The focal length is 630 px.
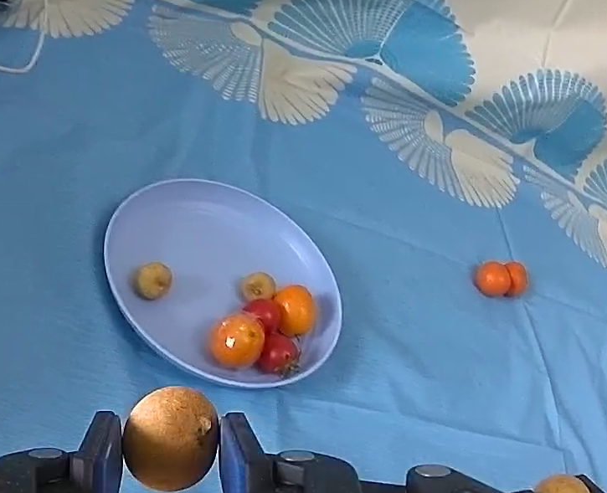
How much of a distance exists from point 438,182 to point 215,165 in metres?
0.30

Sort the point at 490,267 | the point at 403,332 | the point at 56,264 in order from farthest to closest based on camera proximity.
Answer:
the point at 490,267, the point at 403,332, the point at 56,264

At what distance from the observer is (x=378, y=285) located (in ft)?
1.88

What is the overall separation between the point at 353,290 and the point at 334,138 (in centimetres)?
21.5

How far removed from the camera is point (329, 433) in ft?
1.44

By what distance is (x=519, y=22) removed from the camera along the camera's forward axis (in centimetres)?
78.1

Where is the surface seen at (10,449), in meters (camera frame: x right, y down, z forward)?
(-0.170, 0.121, 0.325)

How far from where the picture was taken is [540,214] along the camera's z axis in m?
0.83

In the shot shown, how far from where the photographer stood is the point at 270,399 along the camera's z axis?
43.1 cm

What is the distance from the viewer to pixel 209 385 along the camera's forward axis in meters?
0.41

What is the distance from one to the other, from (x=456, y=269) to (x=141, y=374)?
0.38 metres

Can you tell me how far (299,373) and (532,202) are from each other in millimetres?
536

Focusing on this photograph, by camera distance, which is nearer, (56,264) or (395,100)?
(56,264)

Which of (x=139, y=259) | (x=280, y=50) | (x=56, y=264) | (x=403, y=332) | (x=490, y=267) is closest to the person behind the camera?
(x=56, y=264)

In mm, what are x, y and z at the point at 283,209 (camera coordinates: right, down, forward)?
(-18, -34, 580)

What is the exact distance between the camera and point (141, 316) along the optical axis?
0.42m

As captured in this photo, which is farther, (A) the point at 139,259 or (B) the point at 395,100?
(B) the point at 395,100

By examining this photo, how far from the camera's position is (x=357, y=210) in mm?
634

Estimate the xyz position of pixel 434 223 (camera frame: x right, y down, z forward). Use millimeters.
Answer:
(147, -27, 685)

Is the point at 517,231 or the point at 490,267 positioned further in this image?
the point at 517,231

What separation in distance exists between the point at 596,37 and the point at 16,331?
835 mm

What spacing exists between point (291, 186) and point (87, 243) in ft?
0.75

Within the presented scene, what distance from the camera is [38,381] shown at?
0.35 m
